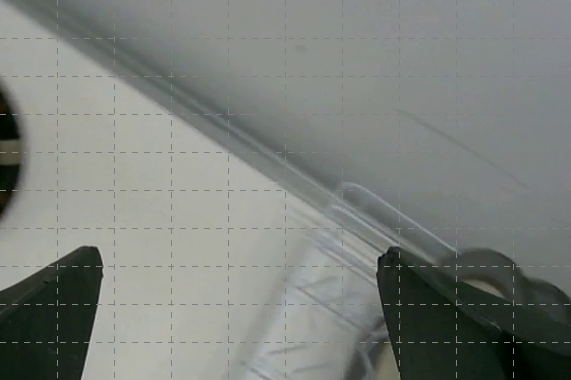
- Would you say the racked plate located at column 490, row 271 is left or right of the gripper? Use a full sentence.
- In the photo, the racked plate located at column 490, row 271 is found to the right of the gripper.
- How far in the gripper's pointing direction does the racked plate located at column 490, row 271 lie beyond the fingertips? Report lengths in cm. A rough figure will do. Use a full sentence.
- Along the tool axis, the racked plate located at column 490, row 271 sits beyond the tool tip by 14 cm.
